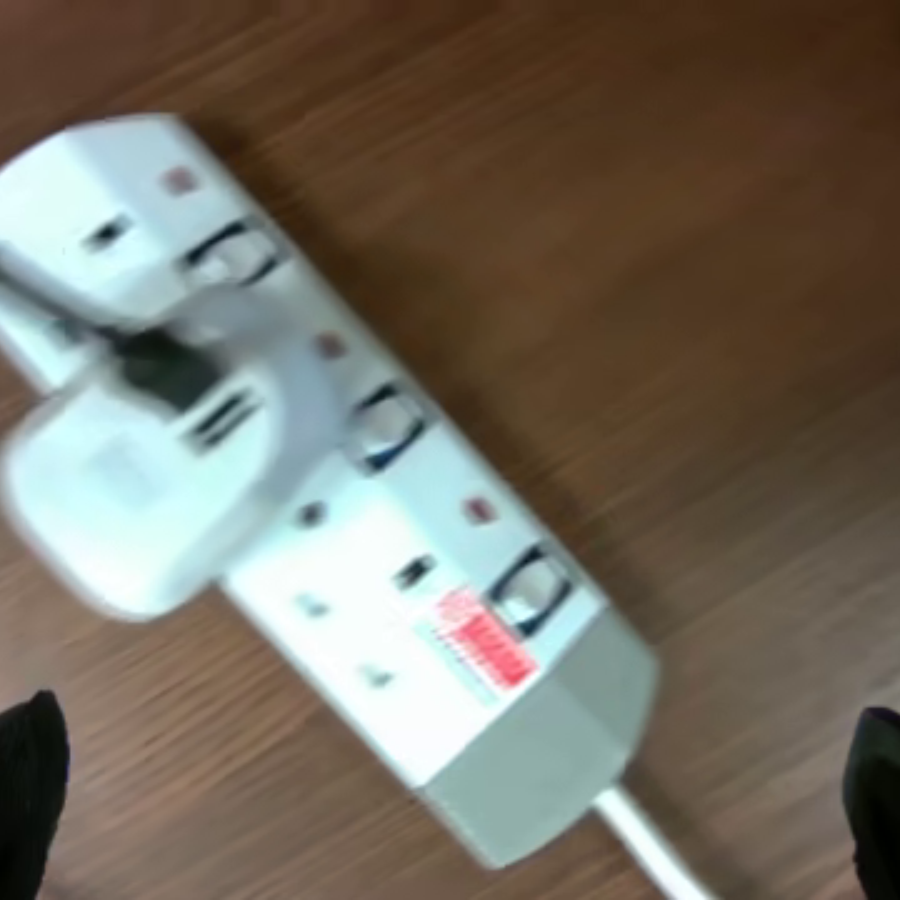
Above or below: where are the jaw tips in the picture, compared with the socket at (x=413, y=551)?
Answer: below
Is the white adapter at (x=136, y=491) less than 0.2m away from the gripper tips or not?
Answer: yes
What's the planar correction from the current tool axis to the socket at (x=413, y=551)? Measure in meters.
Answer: left by 0.011, down by 0.032
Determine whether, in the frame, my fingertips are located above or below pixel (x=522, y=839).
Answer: above
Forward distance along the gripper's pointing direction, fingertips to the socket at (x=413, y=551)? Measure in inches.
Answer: 3.7
